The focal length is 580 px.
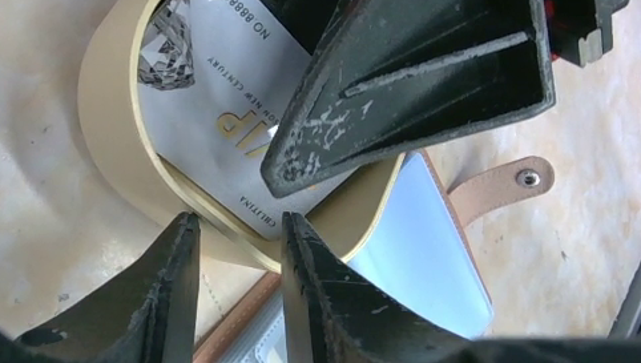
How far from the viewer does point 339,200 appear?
20.2cm

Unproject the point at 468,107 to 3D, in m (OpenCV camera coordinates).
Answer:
(0.040, -0.021, 0.166)

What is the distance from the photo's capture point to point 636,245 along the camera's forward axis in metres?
0.471

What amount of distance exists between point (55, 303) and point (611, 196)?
0.402 metres

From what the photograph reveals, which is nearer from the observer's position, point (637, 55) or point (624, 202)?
point (624, 202)

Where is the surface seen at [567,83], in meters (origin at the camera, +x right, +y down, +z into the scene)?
(0.160, -0.065, 0.399)

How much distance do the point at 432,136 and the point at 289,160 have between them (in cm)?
4.0

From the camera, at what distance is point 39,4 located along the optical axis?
15.5 cm

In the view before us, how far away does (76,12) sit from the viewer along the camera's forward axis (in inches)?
6.45

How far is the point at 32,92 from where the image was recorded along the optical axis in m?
0.154

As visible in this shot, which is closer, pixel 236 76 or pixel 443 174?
pixel 236 76

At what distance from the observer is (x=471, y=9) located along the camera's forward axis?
154mm

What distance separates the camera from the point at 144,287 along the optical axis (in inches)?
3.60

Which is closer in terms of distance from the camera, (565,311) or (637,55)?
(565,311)

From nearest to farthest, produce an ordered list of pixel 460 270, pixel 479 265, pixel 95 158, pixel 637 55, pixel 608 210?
pixel 95 158
pixel 460 270
pixel 479 265
pixel 608 210
pixel 637 55

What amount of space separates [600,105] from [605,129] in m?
0.018

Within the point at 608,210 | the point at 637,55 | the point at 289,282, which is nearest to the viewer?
the point at 289,282

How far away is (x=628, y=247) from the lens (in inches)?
18.11

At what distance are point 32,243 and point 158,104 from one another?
5.4 cm

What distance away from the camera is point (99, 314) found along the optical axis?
3.14 inches

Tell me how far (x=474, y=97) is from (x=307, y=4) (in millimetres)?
56

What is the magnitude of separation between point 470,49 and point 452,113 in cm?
2.2

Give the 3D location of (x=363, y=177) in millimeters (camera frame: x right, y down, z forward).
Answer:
(14, -2, 202)
